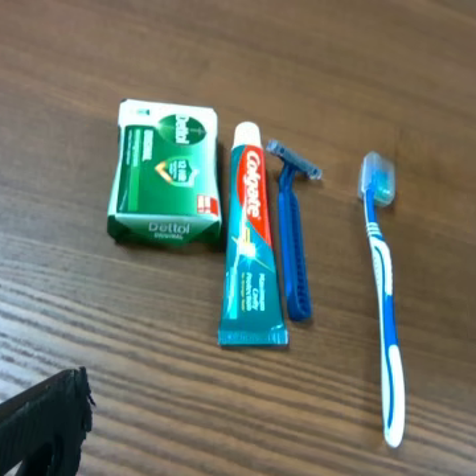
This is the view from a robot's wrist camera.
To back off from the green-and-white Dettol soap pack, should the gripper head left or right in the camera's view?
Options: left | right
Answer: right
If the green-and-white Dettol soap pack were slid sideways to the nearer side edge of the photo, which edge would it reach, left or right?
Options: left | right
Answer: left
